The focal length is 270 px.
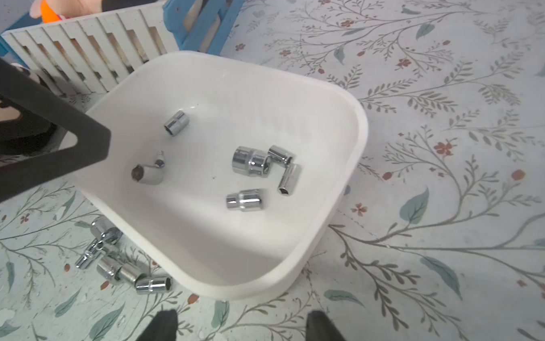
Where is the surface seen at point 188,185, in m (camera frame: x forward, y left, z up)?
(0.261, 0.084, -0.013)

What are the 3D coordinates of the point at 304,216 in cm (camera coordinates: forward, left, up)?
(22.4, -2.4, -3.5)

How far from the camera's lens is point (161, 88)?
0.983 feet

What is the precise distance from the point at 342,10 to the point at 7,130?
1.338 ft

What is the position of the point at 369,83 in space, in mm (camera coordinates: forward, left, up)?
(305, -101, 86)

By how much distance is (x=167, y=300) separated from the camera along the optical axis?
7.95 inches

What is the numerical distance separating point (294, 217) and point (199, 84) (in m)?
0.178

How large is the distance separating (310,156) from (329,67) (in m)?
0.130

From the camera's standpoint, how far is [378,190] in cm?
23.0

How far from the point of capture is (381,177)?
0.236m

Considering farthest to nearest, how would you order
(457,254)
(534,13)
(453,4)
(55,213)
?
1. (453,4)
2. (534,13)
3. (55,213)
4. (457,254)

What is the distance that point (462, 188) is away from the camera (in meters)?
0.222

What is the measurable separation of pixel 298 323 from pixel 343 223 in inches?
2.98

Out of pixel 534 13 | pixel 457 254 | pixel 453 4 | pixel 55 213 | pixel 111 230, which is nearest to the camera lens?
pixel 457 254

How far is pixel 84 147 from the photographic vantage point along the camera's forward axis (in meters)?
0.133

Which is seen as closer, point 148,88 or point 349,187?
point 349,187

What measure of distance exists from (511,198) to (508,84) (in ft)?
0.386

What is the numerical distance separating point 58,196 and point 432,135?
0.390m

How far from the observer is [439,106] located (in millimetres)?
271

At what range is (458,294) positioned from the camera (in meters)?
0.182

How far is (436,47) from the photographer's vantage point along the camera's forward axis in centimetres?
32.0

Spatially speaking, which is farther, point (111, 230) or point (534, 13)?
point (534, 13)

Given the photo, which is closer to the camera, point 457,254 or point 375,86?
point 457,254
